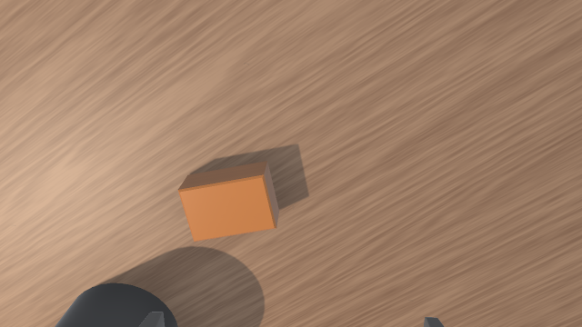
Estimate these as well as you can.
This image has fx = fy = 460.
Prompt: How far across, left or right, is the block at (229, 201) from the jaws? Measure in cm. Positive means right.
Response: -4.2

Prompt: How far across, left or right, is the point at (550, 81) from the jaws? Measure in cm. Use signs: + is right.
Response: 15.4

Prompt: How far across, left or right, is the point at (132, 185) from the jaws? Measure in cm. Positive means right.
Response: -11.3

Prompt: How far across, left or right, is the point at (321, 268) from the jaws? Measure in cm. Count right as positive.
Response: 1.8

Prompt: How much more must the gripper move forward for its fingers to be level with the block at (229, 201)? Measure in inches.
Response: 6.5

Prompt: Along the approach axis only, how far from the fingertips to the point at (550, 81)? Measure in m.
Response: 0.189

